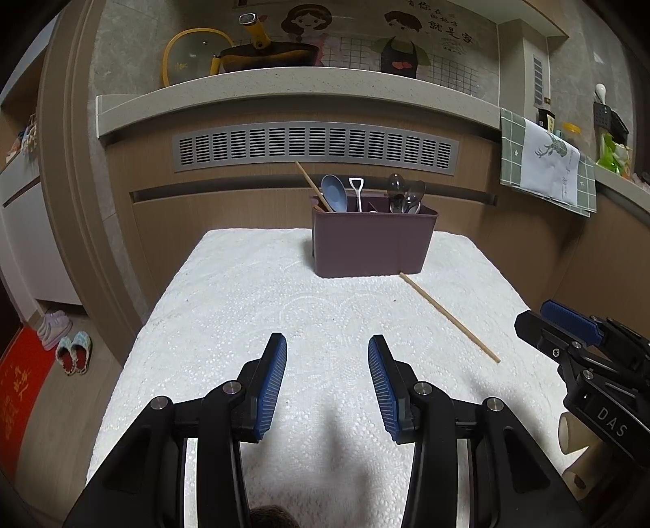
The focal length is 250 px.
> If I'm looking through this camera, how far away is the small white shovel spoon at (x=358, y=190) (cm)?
Its depth is about 38.1 centimetres.
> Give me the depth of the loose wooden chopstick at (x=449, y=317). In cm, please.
About 30.5 centimetres.
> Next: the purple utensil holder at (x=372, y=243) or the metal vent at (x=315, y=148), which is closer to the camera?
The purple utensil holder is the nearer one.
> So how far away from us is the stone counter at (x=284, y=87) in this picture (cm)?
Roughly 33.6 centimetres.
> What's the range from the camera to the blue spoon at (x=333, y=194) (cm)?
Looks like 37.0 centimetres.
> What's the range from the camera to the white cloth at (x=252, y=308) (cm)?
Around 31.1 centimetres.
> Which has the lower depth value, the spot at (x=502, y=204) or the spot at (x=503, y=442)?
The spot at (x=503, y=442) sits closer.
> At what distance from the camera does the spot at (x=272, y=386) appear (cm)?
Roughly 8.9 centimetres from the viewpoint.
